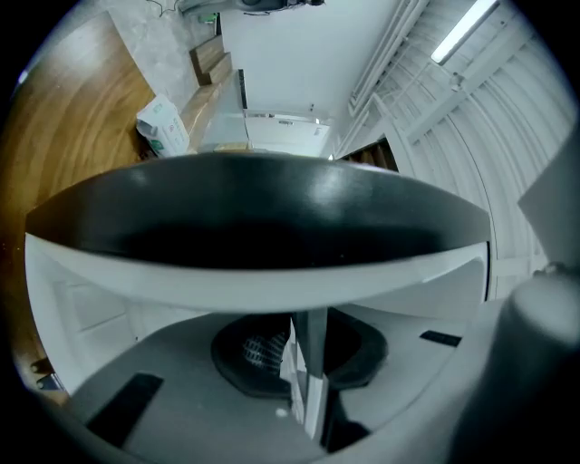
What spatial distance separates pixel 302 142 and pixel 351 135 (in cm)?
143.2

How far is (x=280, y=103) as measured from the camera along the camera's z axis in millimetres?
2304

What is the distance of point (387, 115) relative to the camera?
1.44 metres

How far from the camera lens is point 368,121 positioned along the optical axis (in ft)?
6.41

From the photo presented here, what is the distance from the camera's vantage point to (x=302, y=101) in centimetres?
227.2

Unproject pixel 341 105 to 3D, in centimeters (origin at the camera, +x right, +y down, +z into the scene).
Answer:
(106.1, -271.7, 229.9)

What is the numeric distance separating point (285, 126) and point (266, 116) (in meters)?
0.49

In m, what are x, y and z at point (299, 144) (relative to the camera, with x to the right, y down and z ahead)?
(0.193, -2.391, 3.493)

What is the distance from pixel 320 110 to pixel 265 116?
1224 millimetres

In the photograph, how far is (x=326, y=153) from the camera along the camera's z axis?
3.83m

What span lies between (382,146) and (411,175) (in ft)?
2.73

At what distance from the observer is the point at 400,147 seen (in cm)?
138.2

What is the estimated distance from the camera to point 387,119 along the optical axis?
146.9 cm

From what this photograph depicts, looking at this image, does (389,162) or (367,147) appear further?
(367,147)

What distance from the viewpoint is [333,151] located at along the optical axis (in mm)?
3418

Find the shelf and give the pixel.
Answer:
(263, 213)
